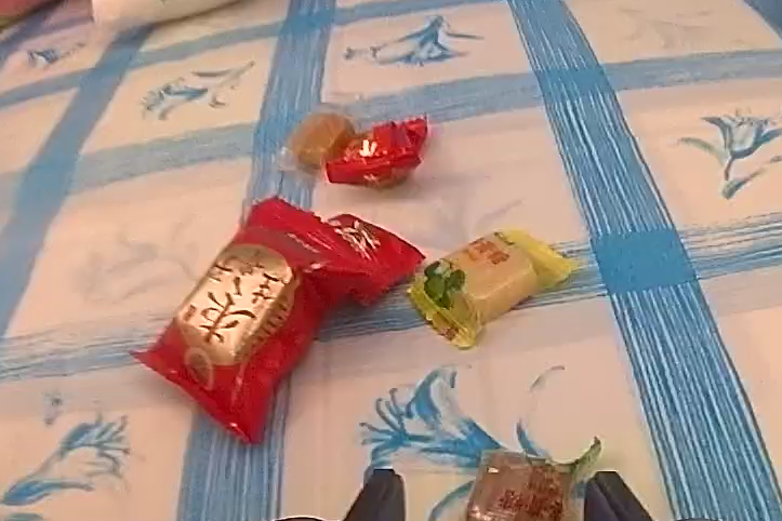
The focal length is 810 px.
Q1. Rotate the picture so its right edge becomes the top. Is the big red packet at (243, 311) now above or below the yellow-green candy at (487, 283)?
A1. below

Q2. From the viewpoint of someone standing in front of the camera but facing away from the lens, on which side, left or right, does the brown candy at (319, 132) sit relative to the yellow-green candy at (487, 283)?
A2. left

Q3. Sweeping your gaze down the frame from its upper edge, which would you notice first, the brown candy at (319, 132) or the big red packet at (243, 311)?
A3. the brown candy

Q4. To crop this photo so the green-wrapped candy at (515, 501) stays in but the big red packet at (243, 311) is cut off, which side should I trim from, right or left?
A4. left

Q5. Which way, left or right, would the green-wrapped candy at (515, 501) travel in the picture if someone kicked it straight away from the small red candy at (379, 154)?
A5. right

